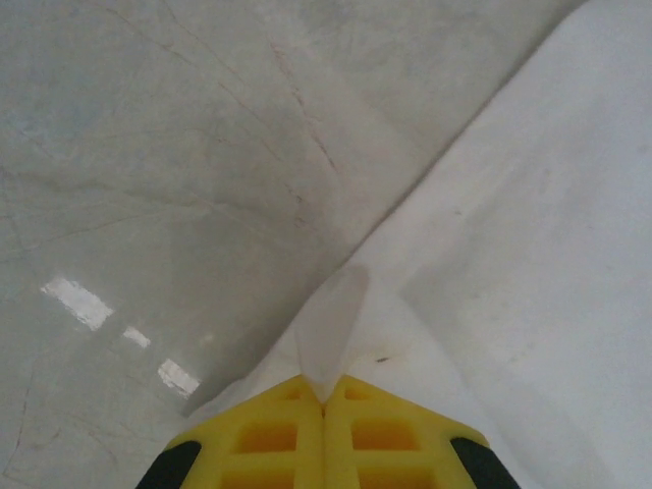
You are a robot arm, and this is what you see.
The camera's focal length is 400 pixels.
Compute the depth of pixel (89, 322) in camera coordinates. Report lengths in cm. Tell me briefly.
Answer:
Roughly 12.2 centimetres.
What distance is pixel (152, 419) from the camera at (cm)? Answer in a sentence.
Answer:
The depth is 13.2 centimetres.
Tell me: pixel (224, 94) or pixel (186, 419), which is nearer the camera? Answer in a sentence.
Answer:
Pixel (224, 94) is in front.
